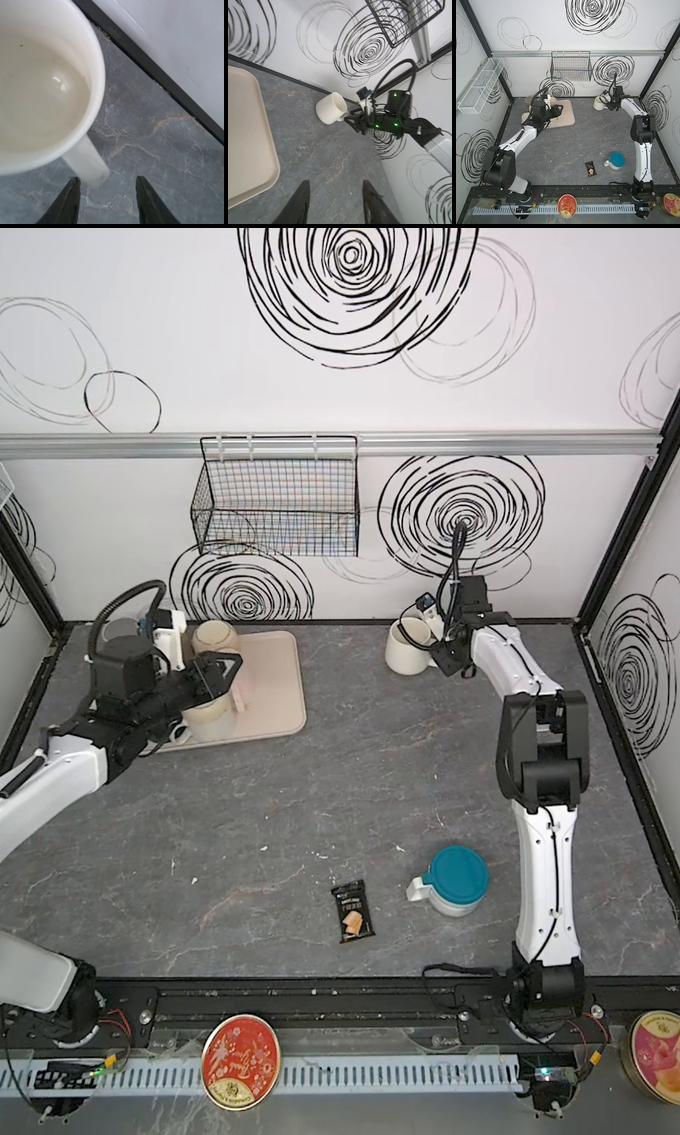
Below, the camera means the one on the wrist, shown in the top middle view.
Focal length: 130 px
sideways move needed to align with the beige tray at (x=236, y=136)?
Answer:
19.8 cm left.
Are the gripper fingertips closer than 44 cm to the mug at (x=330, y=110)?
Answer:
yes
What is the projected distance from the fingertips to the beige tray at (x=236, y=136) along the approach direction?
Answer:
About 14.6 cm.
